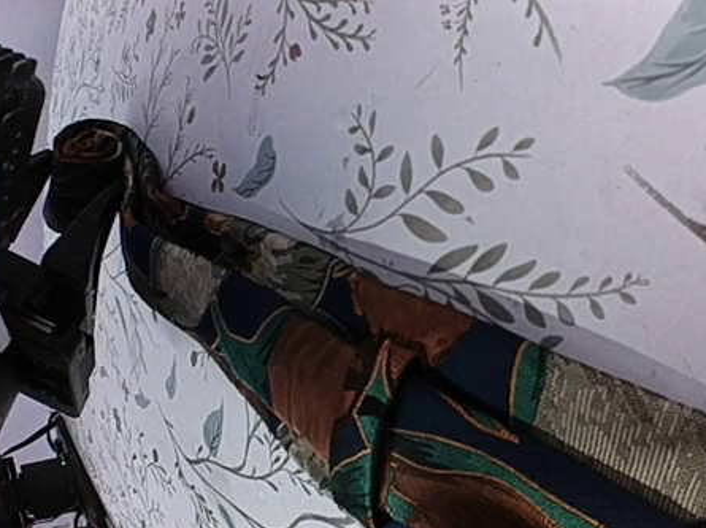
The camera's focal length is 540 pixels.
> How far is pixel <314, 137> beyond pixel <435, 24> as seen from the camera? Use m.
0.034 m.
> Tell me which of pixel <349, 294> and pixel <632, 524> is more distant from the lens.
Pixel <349, 294>.
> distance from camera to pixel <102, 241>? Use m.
0.228 m.
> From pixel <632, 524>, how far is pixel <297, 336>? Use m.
0.085 m.
